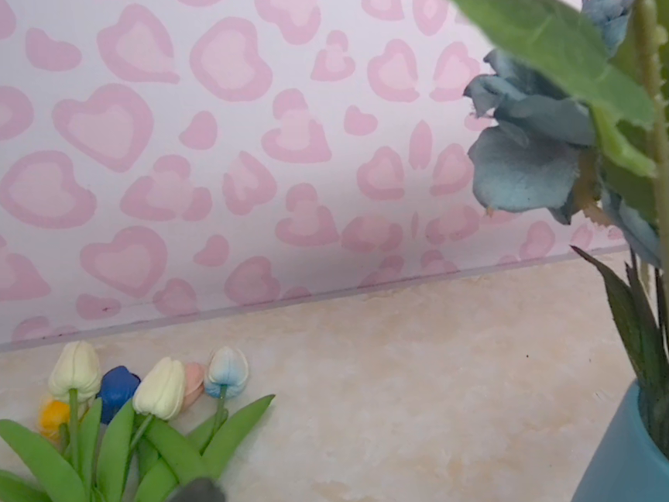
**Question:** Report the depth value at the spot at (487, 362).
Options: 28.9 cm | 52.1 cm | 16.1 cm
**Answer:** 52.1 cm

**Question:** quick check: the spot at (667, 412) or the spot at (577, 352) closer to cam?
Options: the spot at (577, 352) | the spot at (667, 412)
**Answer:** the spot at (667, 412)

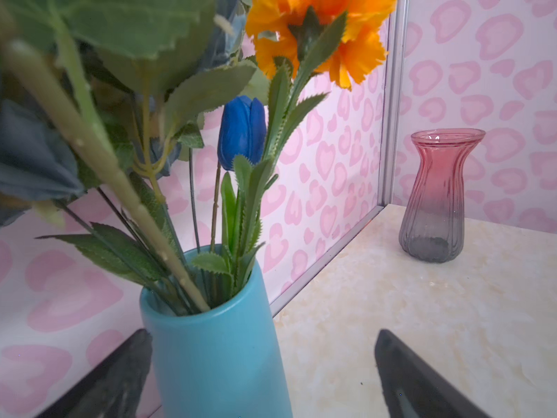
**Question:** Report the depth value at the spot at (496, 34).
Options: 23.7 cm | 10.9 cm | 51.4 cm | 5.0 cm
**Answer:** 51.4 cm

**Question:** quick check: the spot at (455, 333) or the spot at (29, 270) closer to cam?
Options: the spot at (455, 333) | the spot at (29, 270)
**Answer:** the spot at (29, 270)

